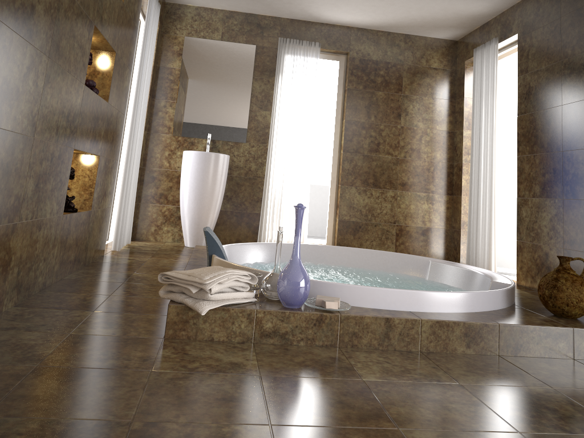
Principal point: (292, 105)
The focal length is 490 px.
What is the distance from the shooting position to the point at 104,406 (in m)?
1.25

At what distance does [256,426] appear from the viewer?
121 centimetres

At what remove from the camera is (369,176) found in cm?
533

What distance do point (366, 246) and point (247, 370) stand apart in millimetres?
3778

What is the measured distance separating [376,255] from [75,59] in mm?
2536

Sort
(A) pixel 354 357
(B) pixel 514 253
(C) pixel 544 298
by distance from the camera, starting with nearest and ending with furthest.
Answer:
(A) pixel 354 357
(C) pixel 544 298
(B) pixel 514 253

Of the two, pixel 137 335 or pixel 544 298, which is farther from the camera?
pixel 544 298

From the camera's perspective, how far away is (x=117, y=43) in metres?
3.39

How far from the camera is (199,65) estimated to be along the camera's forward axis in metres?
5.26

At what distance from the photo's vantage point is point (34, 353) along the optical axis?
157 centimetres

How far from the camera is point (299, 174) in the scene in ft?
17.1

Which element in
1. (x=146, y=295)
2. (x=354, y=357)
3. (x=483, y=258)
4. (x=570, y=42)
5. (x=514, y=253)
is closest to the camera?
(x=354, y=357)

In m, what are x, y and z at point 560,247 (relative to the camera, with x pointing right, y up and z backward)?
(1.99, -1.05, -3.64)

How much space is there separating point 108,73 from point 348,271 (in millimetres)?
2143

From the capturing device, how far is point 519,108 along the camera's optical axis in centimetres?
435

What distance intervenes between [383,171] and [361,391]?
394 cm

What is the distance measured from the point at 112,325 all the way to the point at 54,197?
2.67 ft

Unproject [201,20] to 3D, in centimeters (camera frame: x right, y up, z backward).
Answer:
(-99, 93, -535)

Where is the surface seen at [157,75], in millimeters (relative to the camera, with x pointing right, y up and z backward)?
(-1420, 317, -5191)

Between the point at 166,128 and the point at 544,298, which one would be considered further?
the point at 166,128

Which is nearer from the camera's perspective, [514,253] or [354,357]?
[354,357]

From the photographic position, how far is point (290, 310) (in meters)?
1.93

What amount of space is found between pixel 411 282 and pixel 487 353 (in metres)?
1.24
